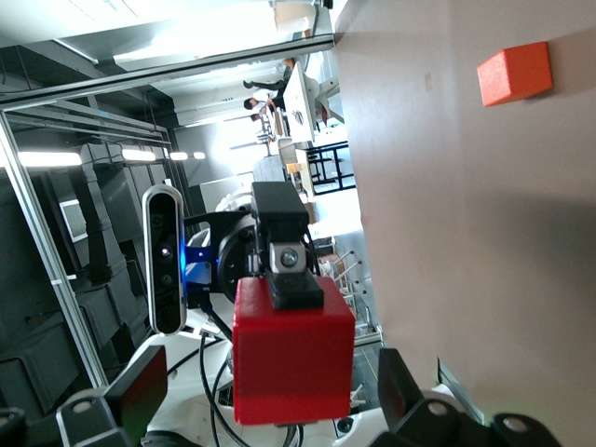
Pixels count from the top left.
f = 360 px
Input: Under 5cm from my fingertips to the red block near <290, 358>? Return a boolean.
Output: true
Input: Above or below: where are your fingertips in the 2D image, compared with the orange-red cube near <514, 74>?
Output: below
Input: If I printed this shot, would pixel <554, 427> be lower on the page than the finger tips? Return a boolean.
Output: true
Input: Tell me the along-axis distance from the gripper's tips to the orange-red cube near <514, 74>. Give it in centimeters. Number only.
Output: 23
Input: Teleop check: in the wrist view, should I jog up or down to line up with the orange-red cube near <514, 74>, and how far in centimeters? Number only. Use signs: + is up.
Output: 19
